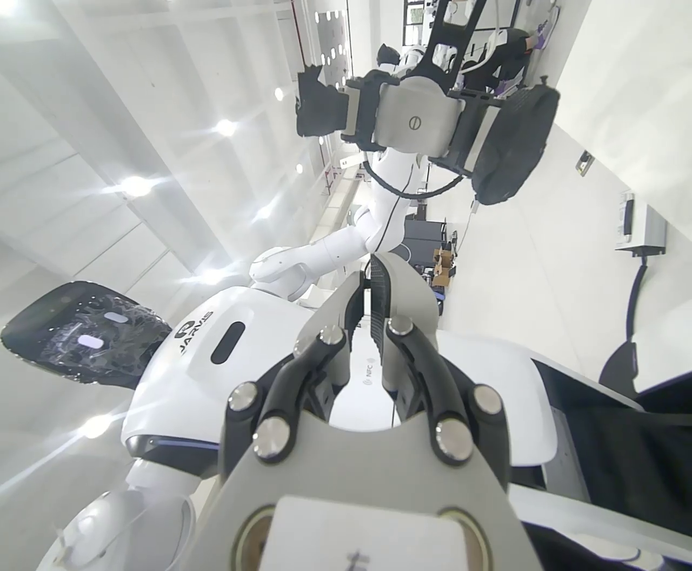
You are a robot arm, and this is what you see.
<question>For my depth test, please say which of pixel (152, 175) and pixel (204, 206) is the farther object.</question>
<answer>pixel (204, 206)</answer>
<question>Give me the range from the camera to pixel (461, 311).</question>
<answer>11.7 feet</answer>
<question>depth check: pixel (98, 364) beyond pixel (264, 55)?</question>
<answer>no</answer>
<question>Depth reading at pixel (608, 234)?</question>
<answer>3.8 feet</answer>
<question>Not the pixel distance, the real one: how far is pixel (152, 175) from pixel (452, 526)?</question>
<answer>16.0 feet</answer>
